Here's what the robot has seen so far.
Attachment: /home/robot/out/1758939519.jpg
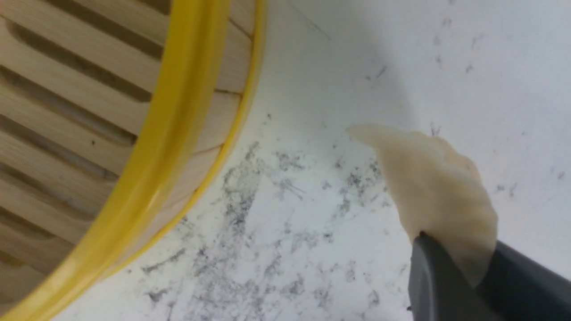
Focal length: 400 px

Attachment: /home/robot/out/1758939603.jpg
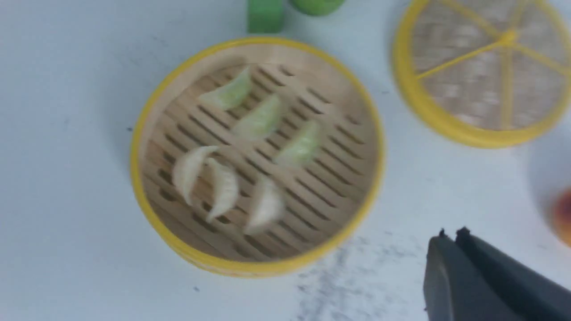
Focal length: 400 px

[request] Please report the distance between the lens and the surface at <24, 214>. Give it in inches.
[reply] 14.9 in
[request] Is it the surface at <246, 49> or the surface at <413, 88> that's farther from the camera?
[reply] The surface at <413, 88>
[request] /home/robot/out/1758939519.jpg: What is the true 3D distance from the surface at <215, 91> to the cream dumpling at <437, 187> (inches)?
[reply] 2.6 in
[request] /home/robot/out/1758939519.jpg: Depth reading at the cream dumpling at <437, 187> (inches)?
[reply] 4.4 in
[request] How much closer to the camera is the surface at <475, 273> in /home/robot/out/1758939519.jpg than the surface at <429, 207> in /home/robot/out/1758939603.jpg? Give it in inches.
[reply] 13.2 in
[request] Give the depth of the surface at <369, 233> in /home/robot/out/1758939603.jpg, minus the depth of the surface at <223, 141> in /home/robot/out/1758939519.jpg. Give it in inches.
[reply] 11.1 in
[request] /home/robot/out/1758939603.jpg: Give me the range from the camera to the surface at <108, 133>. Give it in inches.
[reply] 16.3 in
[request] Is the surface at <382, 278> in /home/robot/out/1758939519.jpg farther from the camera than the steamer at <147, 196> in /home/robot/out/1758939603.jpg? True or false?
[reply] False
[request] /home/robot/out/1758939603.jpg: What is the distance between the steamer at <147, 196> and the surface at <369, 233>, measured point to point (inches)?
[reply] 8.6 in
